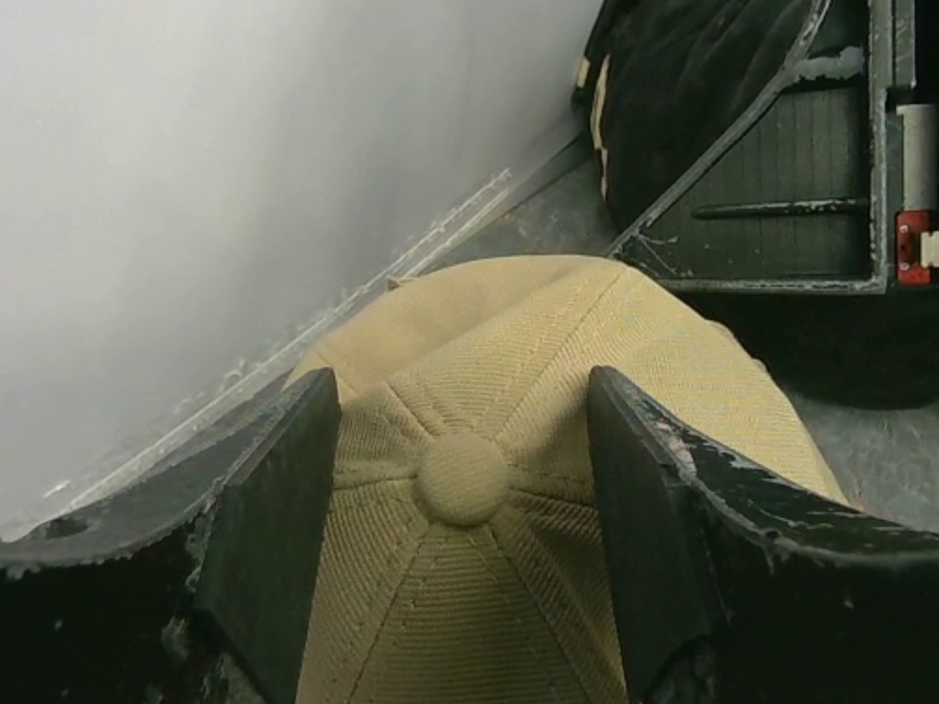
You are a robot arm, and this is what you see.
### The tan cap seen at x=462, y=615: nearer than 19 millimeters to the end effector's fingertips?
No

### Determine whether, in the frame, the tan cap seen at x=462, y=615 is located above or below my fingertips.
Below

